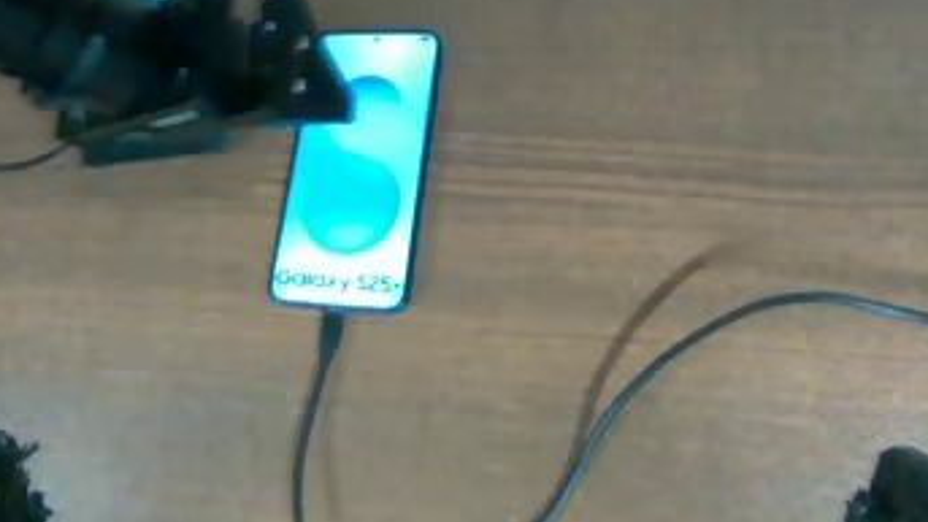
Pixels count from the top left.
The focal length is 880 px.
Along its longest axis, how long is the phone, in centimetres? 15.7
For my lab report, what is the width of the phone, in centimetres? 7.5
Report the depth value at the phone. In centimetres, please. 46.6
